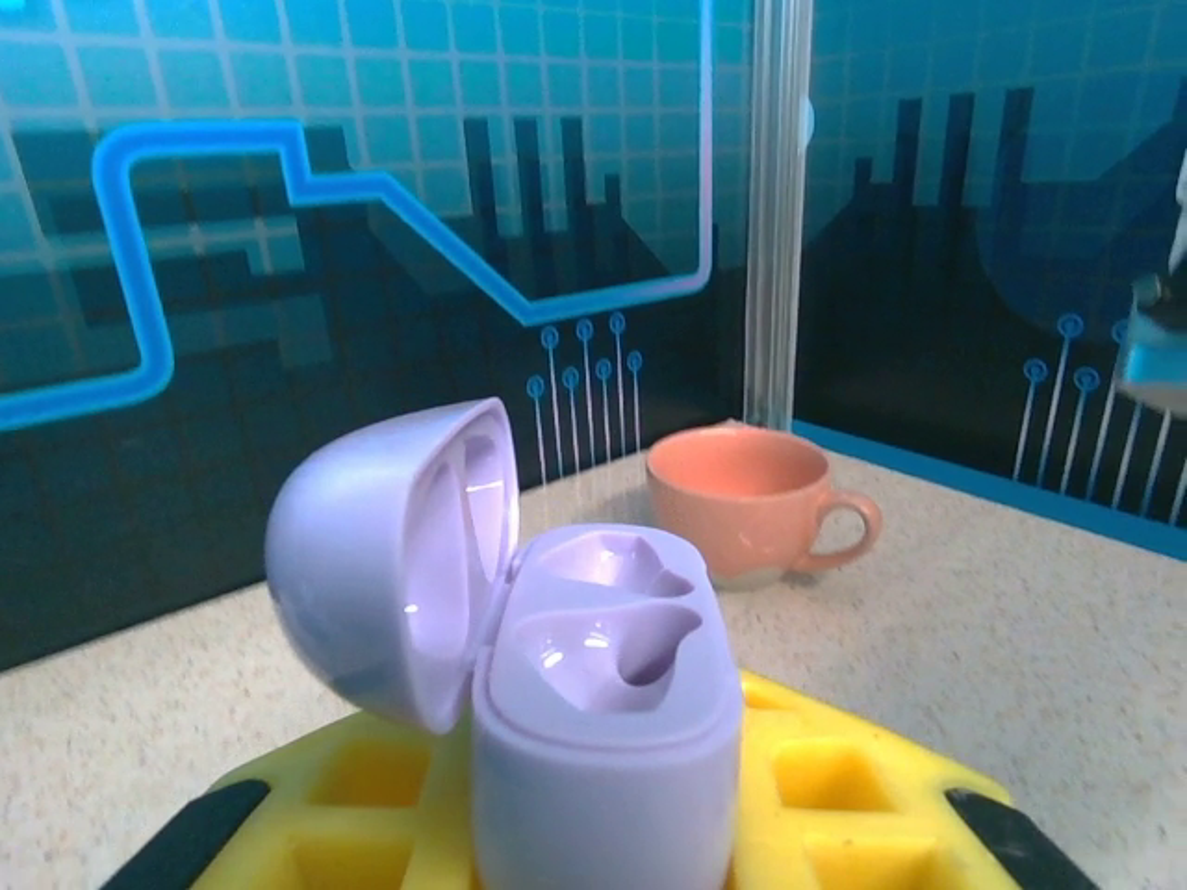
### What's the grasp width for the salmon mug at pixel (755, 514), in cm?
10.8 cm

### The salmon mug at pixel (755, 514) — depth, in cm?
41.4 cm

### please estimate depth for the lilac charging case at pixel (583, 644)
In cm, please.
6.5 cm

